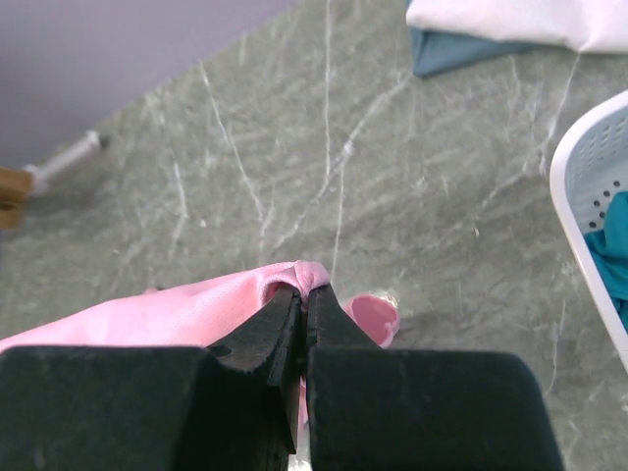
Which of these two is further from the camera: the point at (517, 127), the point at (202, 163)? the point at (202, 163)
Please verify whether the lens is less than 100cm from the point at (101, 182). yep
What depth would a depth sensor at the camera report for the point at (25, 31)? 53.7cm
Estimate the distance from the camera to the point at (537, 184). 38.4cm
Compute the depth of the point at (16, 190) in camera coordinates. 54.1cm
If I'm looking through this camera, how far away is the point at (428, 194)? 42.7cm
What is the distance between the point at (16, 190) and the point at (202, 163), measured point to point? 26.1cm
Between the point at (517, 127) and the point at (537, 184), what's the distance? 6.7cm
